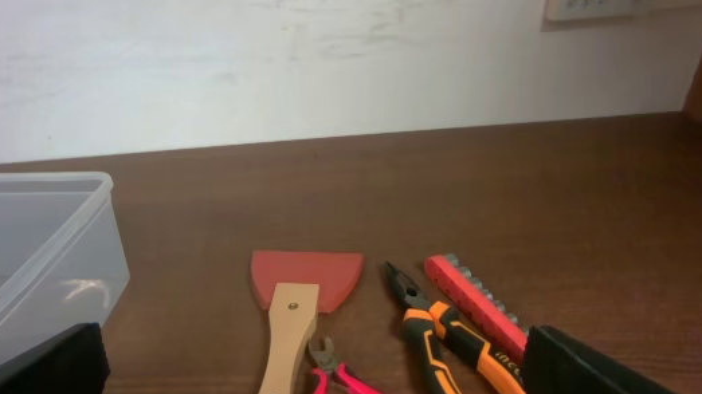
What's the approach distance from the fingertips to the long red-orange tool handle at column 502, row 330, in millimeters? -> 149 mm.
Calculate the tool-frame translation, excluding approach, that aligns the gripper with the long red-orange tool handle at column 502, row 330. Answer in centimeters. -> Right 12.6 cm / down 13.4 cm.
